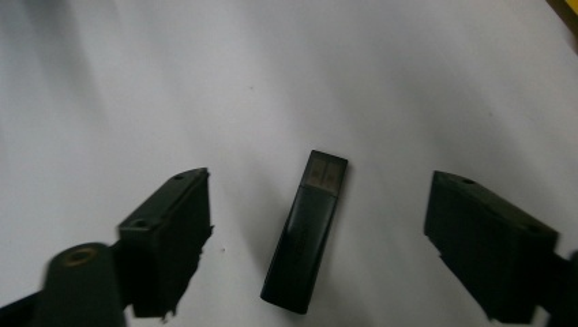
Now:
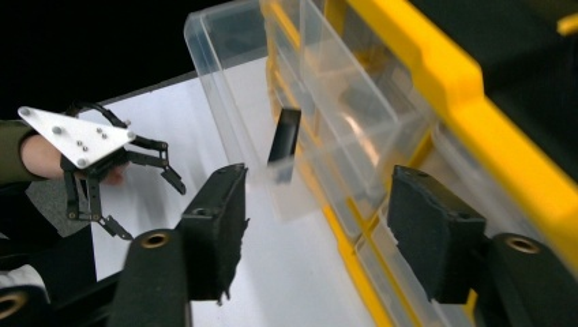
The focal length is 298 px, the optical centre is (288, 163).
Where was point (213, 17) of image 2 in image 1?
out of view
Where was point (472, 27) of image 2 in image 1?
out of view
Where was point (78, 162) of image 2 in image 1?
out of view
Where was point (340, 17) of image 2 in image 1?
out of view
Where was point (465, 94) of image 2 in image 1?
out of view
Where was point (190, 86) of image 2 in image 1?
out of view
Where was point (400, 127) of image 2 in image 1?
moved
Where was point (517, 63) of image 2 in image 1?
out of view
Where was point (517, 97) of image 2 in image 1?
out of view
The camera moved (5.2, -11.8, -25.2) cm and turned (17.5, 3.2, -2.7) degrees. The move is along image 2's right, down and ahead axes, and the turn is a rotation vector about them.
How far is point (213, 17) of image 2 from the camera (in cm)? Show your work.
Match in image 1: out of view, so can't triangulate
Depth by eye ~ 17.9 cm
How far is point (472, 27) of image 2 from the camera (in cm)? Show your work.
Match in image 1: out of view, so can't triangulate
Depth by eye ~ 13.2 cm
